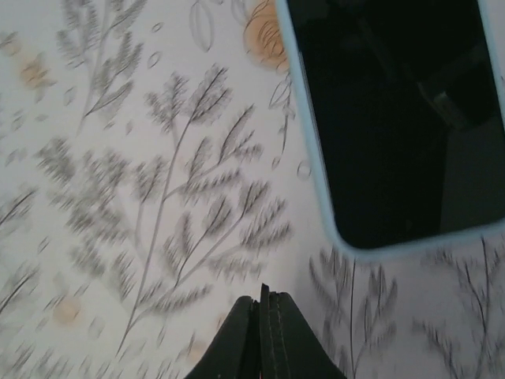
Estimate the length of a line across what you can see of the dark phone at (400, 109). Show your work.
Actual size ≈ 7.3 cm
Edge pixels: (315, 128), (496, 89)
Size in pixels = √((496 - 315)² + (128 - 89)²) = 185 px
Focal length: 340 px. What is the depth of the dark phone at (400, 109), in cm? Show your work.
Depth = focal length · actual size / size in pixels = 340 · 7.3 / 185 = 13.4 cm
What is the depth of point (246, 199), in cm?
13.6
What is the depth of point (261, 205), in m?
0.136
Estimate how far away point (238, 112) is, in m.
0.137
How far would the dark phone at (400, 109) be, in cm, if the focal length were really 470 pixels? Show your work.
Depth = focal length · actual size / size in pixels = 470 · 7.3 / 185 = 18.5 cm
